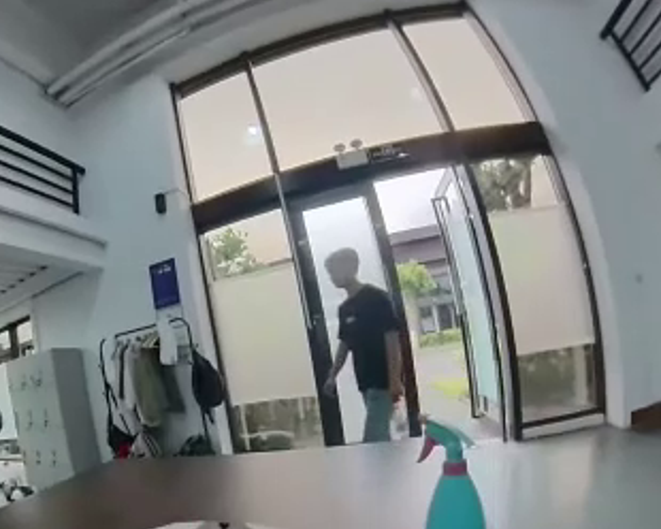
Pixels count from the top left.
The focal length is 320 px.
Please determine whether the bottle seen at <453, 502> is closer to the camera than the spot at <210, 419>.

yep

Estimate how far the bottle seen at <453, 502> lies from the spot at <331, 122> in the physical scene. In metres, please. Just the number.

3.35

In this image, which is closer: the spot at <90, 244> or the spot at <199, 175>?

spot at <90, 244>

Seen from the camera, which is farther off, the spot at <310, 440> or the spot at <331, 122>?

spot at <331, 122>

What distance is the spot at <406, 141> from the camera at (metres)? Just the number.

3.06

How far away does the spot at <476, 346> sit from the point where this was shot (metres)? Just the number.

3.18

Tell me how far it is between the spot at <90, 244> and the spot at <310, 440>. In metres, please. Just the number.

2.90

